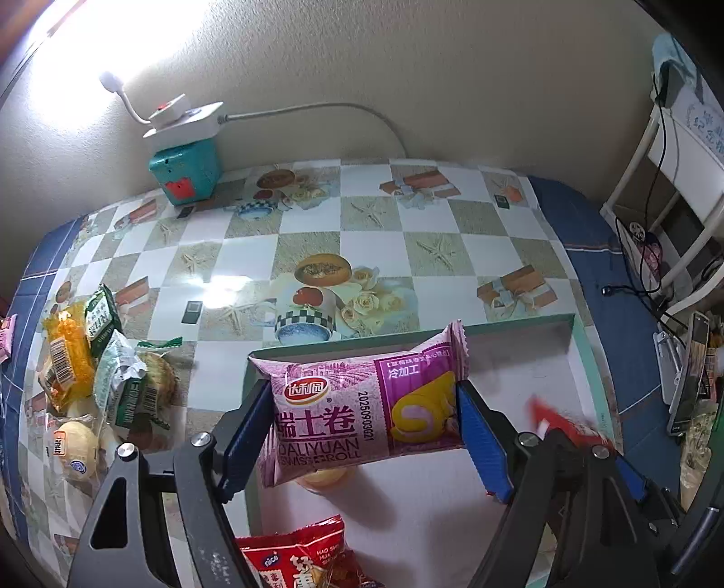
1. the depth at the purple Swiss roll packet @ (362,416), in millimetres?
about 99 mm
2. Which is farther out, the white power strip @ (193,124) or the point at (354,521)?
the white power strip @ (193,124)
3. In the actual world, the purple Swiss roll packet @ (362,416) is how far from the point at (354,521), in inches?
about 4.8 in
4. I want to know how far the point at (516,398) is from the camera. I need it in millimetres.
about 201 mm
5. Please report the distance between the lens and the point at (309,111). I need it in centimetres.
about 29.4 cm
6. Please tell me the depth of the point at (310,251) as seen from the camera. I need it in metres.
about 0.274 m
